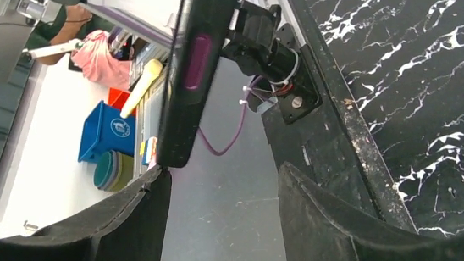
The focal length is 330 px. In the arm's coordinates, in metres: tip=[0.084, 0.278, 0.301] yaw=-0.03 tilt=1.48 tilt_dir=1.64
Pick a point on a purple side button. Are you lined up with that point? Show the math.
Purple side button: pixel (197, 53)
Where the gripper would land if lowered straight down: (449, 256)
Gap right in the image ~ 0.047 m, ignoring height (the point only appears left of the landing spot because of the viewpoint)
Gap up in the image ~ 0.001 m
Image right, in the arm's axes = (cos(yaw), sin(yaw)) = (cos(-0.03), sin(-0.03)) = (1.000, -0.030)
Image up, in the arm's axes = (-sin(yaw), cos(yaw)) = (0.030, 1.000)
Move = gap right * image right + gap up * image up = 0.047 * (1.000, -0.030) + 0.001 * (0.030, 1.000) = (0.047, 0.000) m
Goal = tip + move = (0.084, 0.278) + (0.047, 0.000) = (0.131, 0.278) m
Distance to move = sqrt(0.047**2 + 0.000**2) = 0.047 m
Lined up (within 0.02 m)? 0.047 >= 0.02, so no
